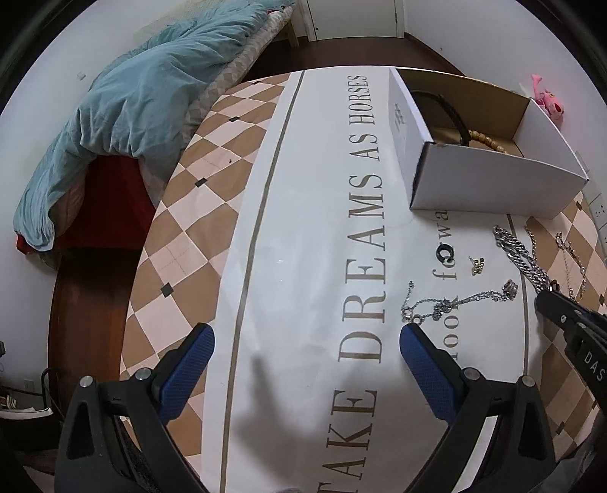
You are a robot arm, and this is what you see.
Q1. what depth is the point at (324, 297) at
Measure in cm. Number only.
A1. 15.9

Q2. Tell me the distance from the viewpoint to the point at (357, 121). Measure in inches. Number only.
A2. 8.8

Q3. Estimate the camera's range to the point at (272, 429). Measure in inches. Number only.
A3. 5.0

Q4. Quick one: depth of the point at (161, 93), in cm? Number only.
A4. 23.8

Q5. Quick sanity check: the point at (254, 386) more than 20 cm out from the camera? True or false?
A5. false

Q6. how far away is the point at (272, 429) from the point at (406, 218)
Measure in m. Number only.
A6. 0.185

